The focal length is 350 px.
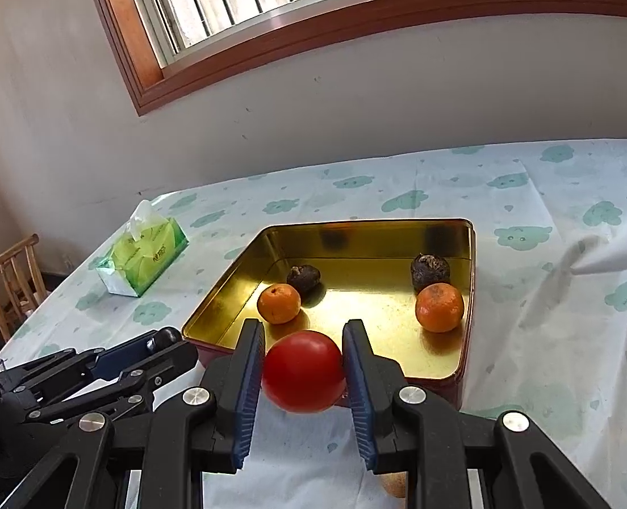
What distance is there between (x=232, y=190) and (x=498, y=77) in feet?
1.89

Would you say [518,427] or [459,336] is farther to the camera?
[459,336]

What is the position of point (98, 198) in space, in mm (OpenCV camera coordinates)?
(-884, -223, 1232)

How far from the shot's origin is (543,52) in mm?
459

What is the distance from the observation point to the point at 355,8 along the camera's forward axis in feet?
1.77

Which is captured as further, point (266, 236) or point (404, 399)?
point (266, 236)

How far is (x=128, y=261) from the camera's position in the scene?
45.5 centimetres

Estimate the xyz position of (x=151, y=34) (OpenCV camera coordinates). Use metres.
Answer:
(-0.483, -0.660, 0.816)

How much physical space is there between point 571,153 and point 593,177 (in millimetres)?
83

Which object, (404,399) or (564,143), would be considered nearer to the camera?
(404,399)

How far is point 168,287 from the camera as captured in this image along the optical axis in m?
0.46

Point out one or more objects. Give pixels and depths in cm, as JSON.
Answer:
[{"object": "wooden chair", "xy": [15, 281], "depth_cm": 101.0}]

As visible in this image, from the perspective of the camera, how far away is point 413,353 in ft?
0.87

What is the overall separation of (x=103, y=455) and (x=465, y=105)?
0.71m

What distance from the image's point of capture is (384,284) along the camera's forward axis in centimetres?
34.3

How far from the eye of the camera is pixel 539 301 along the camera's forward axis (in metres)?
0.25

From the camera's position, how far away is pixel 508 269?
30.1 cm

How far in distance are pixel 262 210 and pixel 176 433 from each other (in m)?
0.53
